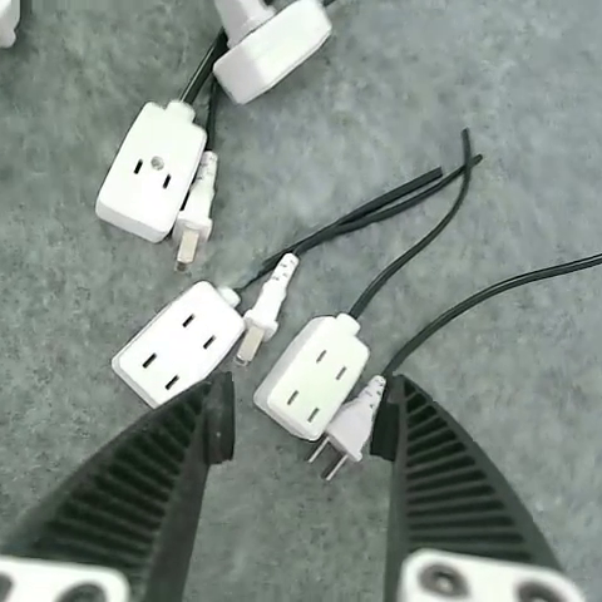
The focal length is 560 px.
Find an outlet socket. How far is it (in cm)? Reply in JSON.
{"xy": [310, 374], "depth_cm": 23.4}
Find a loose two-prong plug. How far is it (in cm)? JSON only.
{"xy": [349, 428], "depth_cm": 24.6}
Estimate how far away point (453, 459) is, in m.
0.10
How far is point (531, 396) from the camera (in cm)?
30.1
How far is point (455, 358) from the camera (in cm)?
28.6
